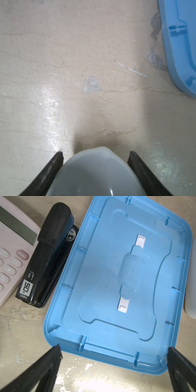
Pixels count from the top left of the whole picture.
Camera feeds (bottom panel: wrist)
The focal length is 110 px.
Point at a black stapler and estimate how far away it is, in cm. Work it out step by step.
Position in the image: (48, 255)
Edge pixels: (29, 304), (68, 206)
Size in the image = √((68 - 29)² + (304 - 206)²) = 105 px
Real size ≈ 14.4 cm
Depth = focal length × real size / size in the image = 110 × 14.4 / 105 = 15.1 cm
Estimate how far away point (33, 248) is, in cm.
17.2
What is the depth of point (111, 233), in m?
0.234
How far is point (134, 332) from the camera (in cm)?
21.4
